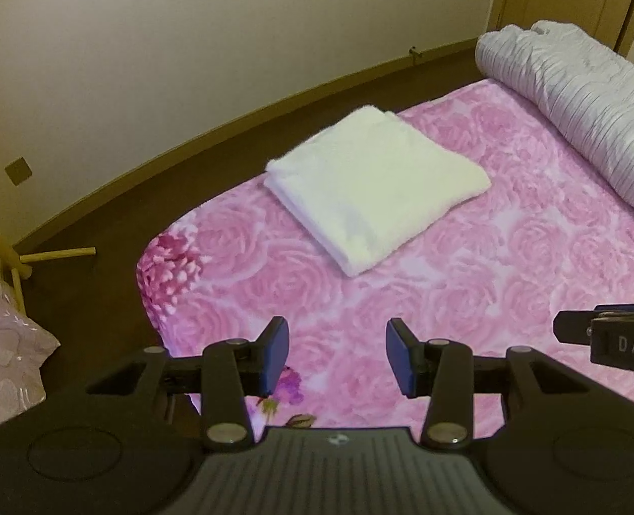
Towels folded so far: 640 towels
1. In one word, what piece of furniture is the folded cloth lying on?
Bed
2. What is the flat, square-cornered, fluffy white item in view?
A folded towel or blanket
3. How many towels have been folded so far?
640 towels
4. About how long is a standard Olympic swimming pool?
50 metres
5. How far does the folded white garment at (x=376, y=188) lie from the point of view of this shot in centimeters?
57.7 centimeters.
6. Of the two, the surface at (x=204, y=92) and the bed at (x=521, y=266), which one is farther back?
The surface at (x=204, y=92).
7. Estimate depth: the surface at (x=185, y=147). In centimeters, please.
148.4 centimeters.
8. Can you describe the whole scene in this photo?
A robot gripper with two open fingers is held over a bed with a pink rose-patterned cover. A folded, fluffy white cloth lies on the bed, and a rolled-up or bunched white quilted item is at the right. Behind the bed are a dark floor and a pale wall with a tan baseboard.
